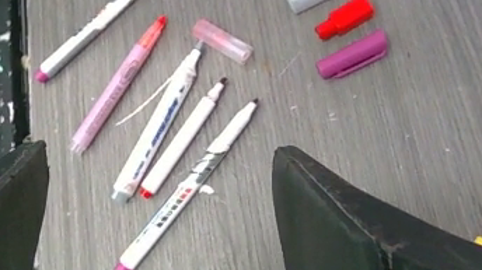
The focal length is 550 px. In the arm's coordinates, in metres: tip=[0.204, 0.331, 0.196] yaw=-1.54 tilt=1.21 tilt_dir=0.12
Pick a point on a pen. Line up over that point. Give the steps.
Pen: pixel (112, 10)
Where the gripper would land: (242, 219)
Offset right in the image ≈ -0.080 m
Offset up in the image ≈ 0.141 m
Image right, in the arm's axes = (cos(yaw), sin(yaw)) = (cos(-1.54), sin(-1.54)) = (0.031, -1.000)
Image up, in the arm's axes = (-sin(yaw), cos(yaw)) = (1.000, 0.031)
Move = offset right × image right + offset up × image up = -0.080 × (0.031, -1.000) + 0.141 × (1.000, 0.031) = (0.139, 0.084) m
New position = tip + move = (0.204, 0.331) + (0.139, 0.084) = (0.343, 0.415) m
Length of the move = √(0.139² + 0.084²) = 0.162 m
Already lined up (within 0.02 m)? 0.162 ≥ 0.02, so no
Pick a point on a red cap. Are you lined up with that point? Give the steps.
Red cap: pixel (346, 17)
Where the gripper would land: (242, 219)
Offset right in the image ≈ 0.068 m
Offset up in the image ≈ 0.112 m
Image right, in the arm's axes = (cos(yaw), sin(yaw)) = (cos(-1.54), sin(-1.54)) = (0.031, -1.000)
Image up, in the arm's axes = (-sin(yaw), cos(yaw)) = (1.000, 0.031)
Move = offset right × image right + offset up × image up = 0.068 × (0.031, -1.000) + 0.112 × (1.000, 0.031) = (0.114, -0.065) m
New position = tip + move = (0.204, 0.331) + (0.114, -0.065) = (0.318, 0.266) m
Length of the move = √(0.114² + (-0.065)²) = 0.131 m
Lined up (within 0.02 m)? 0.131 ≥ 0.02, so no
